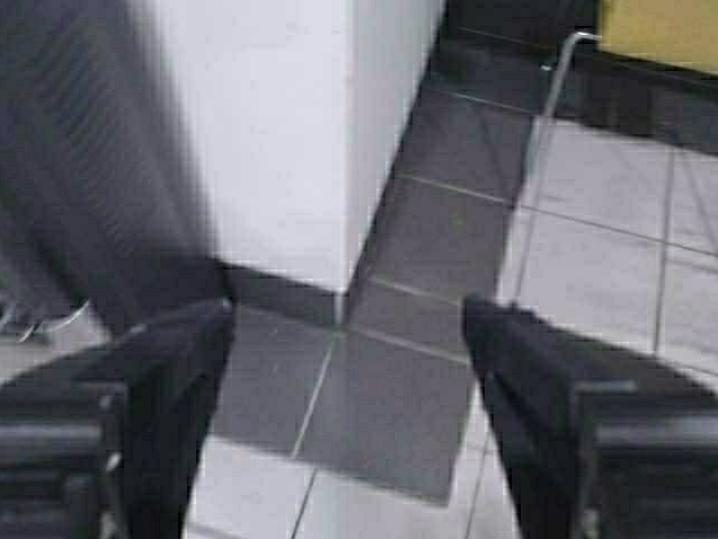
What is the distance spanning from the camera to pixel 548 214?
1561mm

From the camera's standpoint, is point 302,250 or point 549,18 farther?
point 549,18

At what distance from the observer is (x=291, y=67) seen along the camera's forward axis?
736 millimetres

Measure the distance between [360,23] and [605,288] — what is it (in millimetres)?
907

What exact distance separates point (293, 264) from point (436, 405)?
40.7 centimetres

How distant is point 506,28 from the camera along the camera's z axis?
1735 mm

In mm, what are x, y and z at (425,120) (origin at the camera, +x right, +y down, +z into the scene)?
(147, -332, 1669)

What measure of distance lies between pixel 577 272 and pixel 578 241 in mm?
73

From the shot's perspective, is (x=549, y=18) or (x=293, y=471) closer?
(x=293, y=471)

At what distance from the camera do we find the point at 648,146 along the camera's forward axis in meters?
1.660

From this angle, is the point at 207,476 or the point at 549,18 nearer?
the point at 207,476

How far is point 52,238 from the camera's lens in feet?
2.391

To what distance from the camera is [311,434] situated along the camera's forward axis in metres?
1.314

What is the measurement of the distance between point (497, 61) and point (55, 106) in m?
1.293

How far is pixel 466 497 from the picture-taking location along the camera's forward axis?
126.2cm

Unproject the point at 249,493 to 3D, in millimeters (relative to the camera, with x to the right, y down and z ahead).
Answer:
(-186, 382, 1264)

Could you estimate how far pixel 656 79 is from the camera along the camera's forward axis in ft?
5.775
